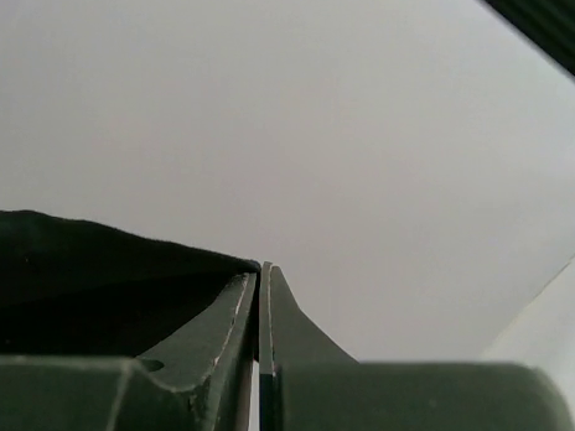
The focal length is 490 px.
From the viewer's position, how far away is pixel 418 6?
2.138ft

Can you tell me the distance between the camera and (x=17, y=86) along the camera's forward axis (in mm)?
690

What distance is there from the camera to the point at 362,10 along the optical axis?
0.656m

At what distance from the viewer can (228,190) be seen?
684 mm

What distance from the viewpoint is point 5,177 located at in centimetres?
70.0

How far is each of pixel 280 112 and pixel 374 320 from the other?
320 mm

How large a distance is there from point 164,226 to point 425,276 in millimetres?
376

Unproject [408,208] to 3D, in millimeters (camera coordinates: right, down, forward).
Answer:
(167, -9, 673)

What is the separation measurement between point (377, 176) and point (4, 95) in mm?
546

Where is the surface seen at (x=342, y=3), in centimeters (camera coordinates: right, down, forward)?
(7.4, -28.6, 65.7)

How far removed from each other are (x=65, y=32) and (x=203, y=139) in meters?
0.249

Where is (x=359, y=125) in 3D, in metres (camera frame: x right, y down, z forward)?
(0.099, -0.123, 0.668)

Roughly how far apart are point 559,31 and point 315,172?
1.447m

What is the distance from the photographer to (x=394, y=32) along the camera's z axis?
65.6 centimetres

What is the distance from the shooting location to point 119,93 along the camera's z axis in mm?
683

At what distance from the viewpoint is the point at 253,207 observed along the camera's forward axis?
684mm

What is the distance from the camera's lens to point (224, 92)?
674mm

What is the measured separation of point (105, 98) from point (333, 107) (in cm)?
32.1
